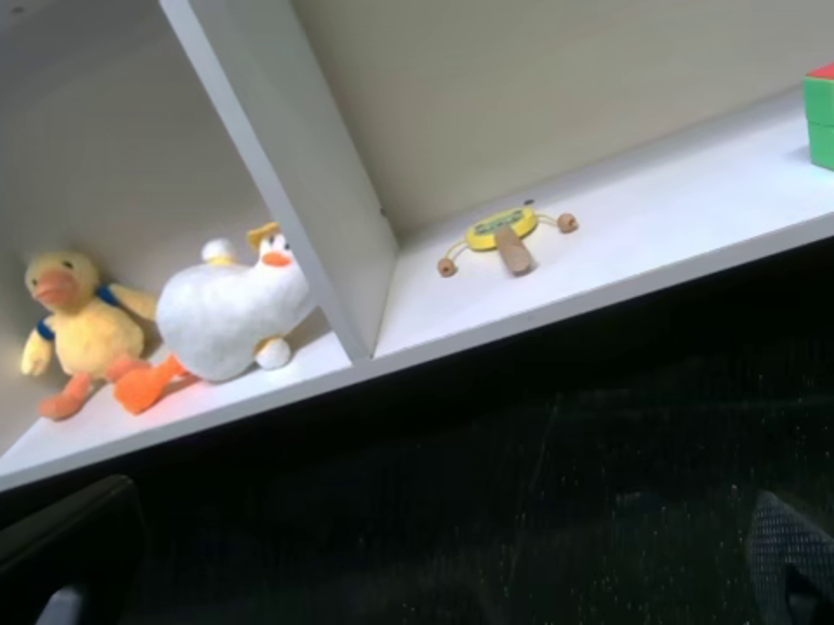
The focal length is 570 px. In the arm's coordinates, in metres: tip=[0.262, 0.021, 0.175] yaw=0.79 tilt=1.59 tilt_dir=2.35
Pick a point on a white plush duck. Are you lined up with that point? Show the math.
White plush duck: pixel (233, 306)
Spot straight below the gripper: below the image
Error right in the image: about -0.135 m
Error up in the image: about 0.231 m
Image right, in the arm's axes = (cos(yaw), sin(yaw)) = (cos(0.79), sin(0.79)) = (0.704, 0.710)
Image up, in the arm's axes = (-sin(yaw), cos(yaw)) = (-0.710, 0.704)
Move = error right * image right + error up * image up = -0.135 * (0.704, 0.710) + 0.231 * (-0.710, 0.704) = (-0.259, 0.067) m
Target = tip + move = (0.262, 0.021) + (-0.259, 0.067) = (0.003, 0.088) m
Distance to move = sqrt((-0.259)^2 + 0.067^2) = 0.268 m
Lined up (within 0.02 m)? 0.268 >= 0.02, so no
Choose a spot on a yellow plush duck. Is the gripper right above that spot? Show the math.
Yellow plush duck: pixel (87, 328)
Spot straight below the gripper: below the image
Error right in the image: about -0.294 m
Error up in the image: about 0.311 m
Image right, in the arm's axes = (cos(yaw), sin(yaw)) = (cos(0.79), sin(0.79)) = (0.704, 0.710)
Image up, in the arm's axes = (-sin(yaw), cos(yaw)) = (-0.710, 0.704)
Move = error right * image right + error up * image up = -0.294 * (0.704, 0.710) + 0.311 * (-0.710, 0.704) = (-0.428, 0.010) m
Target = tip + move = (0.262, 0.021) + (-0.428, 0.010) = (-0.166, 0.031) m
Distance to move = sqrt((-0.428)^2 + 0.010^2) = 0.428 m
Lined up (within 0.02 m)? 0.428 >= 0.02, so no
